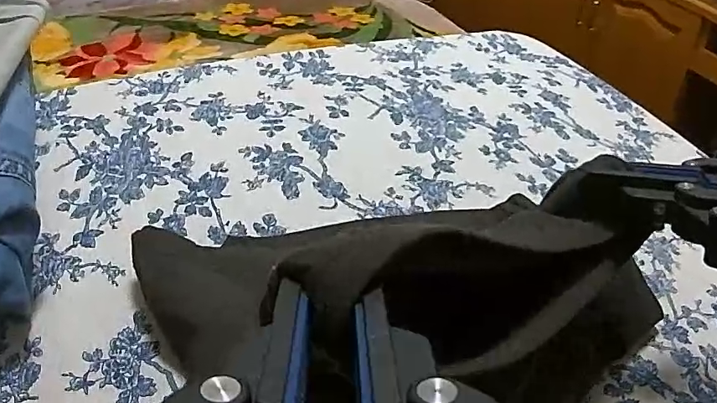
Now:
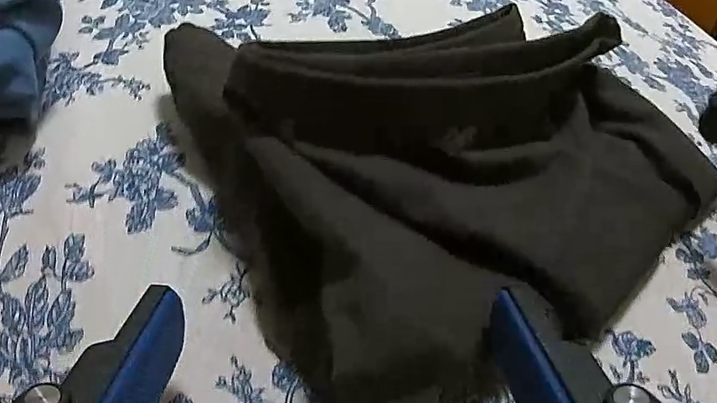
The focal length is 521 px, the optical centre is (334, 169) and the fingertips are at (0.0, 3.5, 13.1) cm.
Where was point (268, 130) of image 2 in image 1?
[225, 327]
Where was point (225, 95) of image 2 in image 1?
[185, 299]
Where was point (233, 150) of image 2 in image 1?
[197, 346]
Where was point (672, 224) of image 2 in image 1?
[604, 361]
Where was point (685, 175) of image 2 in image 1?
[620, 311]
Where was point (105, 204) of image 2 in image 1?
[97, 391]
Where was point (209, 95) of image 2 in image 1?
[173, 298]
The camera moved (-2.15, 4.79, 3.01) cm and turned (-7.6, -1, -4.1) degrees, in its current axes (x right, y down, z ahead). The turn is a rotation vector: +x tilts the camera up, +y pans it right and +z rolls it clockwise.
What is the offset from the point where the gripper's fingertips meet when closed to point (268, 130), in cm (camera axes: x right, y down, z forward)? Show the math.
Same point in image 1: (225, 327)
Lens distortion: too large to triangulate
Depth ≈ 16.2 cm
Right of the camera = (x − centre x) × depth / focal length = (268 − 334) × 16.2 / 521 = -2.1 cm
Down from the camera = (y − centre y) × depth / focal length = (130 − 169) × 16.2 / 521 = -1.2 cm
Offset = (right, down, depth) − fingertips = (-2.1, -1.2, 16.2) − (0.0, 3.5, 13.1) = (-2.1, -4.7, 3.1) cm
Between the fingers? no
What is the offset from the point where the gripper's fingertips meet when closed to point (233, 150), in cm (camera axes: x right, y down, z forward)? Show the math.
Same point in image 1: (197, 346)
Lens distortion: too large to triangulate
Depth ≈ 17.0 cm
Right of the camera = (x − centre x) × depth / focal length = (233 − 334) × 17.0 / 521 = -3.3 cm
Down from the camera = (y − centre y) × depth / focal length = (150 − 169) × 17.0 / 521 = -0.6 cm
Offset = (right, down, depth) − fingertips = (-3.3, -0.6, 17.0) − (0.0, 3.5, 13.1) = (-3.3, -4.1, 3.9) cm
Between the fingers? no
